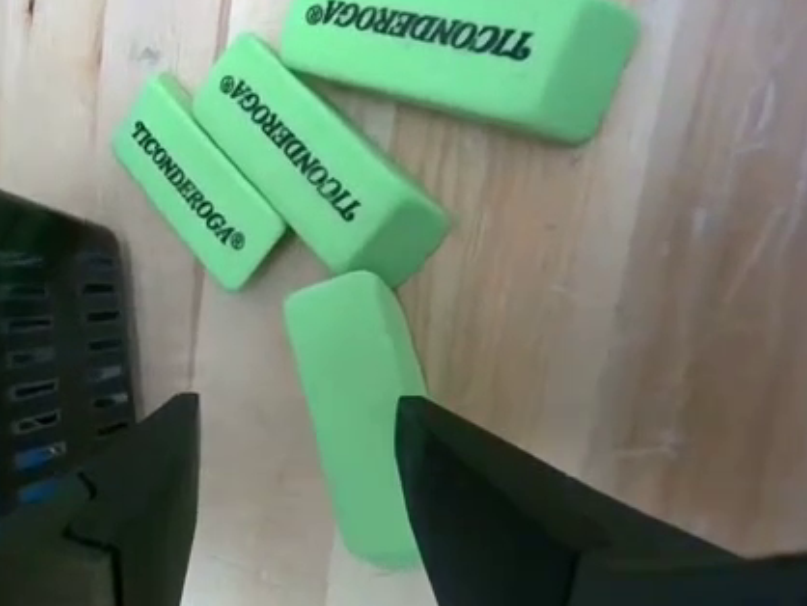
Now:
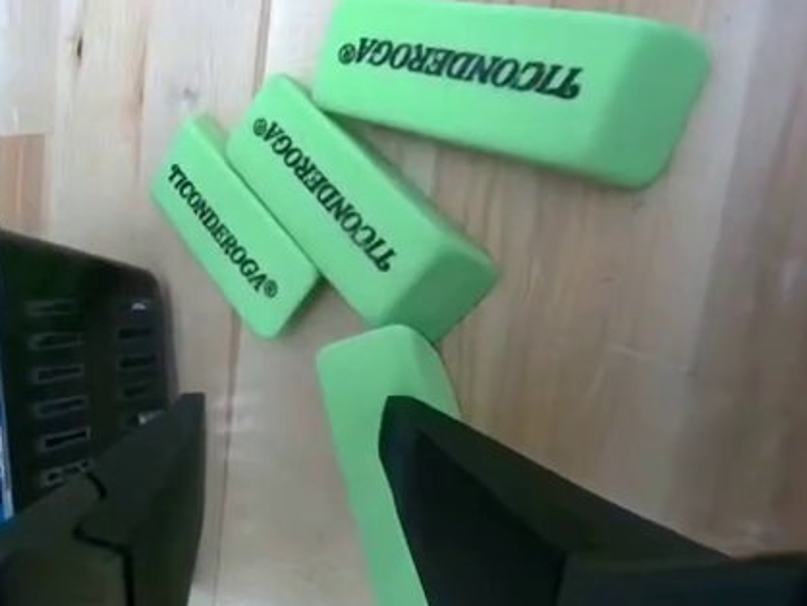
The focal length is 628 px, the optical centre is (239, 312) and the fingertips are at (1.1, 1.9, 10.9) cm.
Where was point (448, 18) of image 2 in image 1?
out of view
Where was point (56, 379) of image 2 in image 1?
[26, 329]
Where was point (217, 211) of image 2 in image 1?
[183, 167]
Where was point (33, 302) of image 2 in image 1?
[0, 252]
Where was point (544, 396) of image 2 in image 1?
[492, 334]
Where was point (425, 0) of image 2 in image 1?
out of view
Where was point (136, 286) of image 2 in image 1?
[99, 243]
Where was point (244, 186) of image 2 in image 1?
[210, 142]
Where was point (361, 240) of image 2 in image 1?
[327, 192]
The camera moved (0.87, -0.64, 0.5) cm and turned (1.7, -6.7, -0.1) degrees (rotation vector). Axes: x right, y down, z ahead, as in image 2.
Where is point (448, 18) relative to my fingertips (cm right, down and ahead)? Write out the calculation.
Match in image 1: out of view, so can't triangulate
Depth by eye ≈ 9.9 cm
Right of the camera = (x - centre x) * depth / focal length = (448 - 239) * 9.9 / 628 = 3.3 cm
Down from the camera = (y - centre y) * depth / focal length = (18 - 312) * 9.9 / 628 = -4.6 cm
Offset = (right, down, depth) - fingertips = (3.3, -4.6, 9.9) - (1.1, 1.9, 10.9) = (2.2, -6.5, -1.0) cm
Would closing now pinch that exact spot? no
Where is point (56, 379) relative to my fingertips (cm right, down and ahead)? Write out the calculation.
Match in image 1: (26, 329)
Lens distortion: small
Without the rotation = (26, 329) rotated by (-1.7, 6.7, 0.1) degrees = (105, 347)
Parallax in x = 105 - 56 = 49 px
Pixels from centre = 105 - 239 = -134 px
Depth = (focal length * move right - pixels from centre * move ahead) / parallax = (628 * 0.87 - (-134) * 0.5) / 49 = (546.36 - (-67)) / 49 = 613.36 / 49 = 12.5 cm
Right of the camera = (x - centre x) * depth / focal length = (56 - 239) * 12.5 / 628 = -3.6 cm
Down from the camera = (y - centre y) * depth / focal length = (379 - 312) * 12.5 / 628 = 1.3 cm
Offset = (right, down, depth) - fingertips = (-3.6, 1.3, 12.5) - (1.1, 1.9, 10.9) = (-4.7, -0.6, 1.6) cm
Would closing now pinch that exact spot? no
